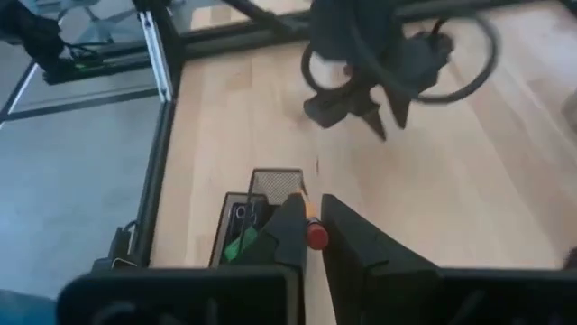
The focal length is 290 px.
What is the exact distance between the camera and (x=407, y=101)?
36.4 centimetres

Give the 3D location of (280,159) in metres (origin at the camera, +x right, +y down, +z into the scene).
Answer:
(-0.011, -0.005, 0.447)

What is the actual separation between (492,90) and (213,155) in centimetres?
45.3

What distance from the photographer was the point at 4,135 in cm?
179.4

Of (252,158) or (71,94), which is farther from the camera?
(71,94)

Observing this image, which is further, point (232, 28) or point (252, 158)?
point (232, 28)

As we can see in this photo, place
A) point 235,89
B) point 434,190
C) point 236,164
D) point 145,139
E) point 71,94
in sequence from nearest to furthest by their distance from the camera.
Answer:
1. point 434,190
2. point 236,164
3. point 235,89
4. point 145,139
5. point 71,94

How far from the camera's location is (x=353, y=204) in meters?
0.386

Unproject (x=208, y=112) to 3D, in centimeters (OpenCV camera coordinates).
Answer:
(-14.4, -9.1, 52.9)

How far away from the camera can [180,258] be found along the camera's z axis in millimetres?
378

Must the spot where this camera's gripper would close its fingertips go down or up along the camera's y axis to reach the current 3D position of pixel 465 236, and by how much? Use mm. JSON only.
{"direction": "down", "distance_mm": 69}

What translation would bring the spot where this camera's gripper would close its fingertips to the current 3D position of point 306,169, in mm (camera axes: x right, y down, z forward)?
(17, -9, 320)

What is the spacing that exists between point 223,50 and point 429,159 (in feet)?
1.518

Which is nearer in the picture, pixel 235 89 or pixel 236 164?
pixel 236 164

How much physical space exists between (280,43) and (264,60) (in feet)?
0.183

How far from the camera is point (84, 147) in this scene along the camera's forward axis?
1.633 m

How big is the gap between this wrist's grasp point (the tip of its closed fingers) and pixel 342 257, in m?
0.033

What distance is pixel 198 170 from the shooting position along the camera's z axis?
457 millimetres

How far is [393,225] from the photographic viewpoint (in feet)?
1.190

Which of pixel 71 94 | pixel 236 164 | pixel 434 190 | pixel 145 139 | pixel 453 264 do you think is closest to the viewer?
pixel 453 264

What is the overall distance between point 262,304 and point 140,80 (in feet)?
7.096

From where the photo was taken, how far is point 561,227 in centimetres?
33.0

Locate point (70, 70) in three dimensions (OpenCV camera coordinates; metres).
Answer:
(-0.458, -0.193, 0.608)

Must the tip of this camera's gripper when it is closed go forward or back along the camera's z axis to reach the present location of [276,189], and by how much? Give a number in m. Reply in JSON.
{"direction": "forward", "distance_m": 0.219}

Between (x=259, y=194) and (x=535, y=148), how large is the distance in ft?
1.229

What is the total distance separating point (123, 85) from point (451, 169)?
2044 mm

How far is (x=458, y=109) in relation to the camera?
17.51 inches
